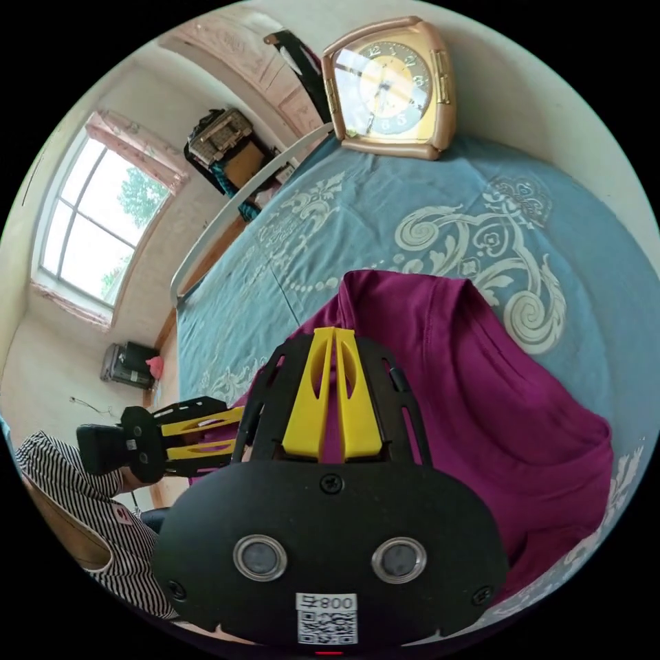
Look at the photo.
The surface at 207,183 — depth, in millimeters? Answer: 1695 millimeters
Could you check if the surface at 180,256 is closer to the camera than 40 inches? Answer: Nope
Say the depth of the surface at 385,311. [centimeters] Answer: 21.5 centimeters
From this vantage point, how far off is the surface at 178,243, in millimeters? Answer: 2041 millimeters
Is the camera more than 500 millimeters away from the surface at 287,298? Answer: Nope
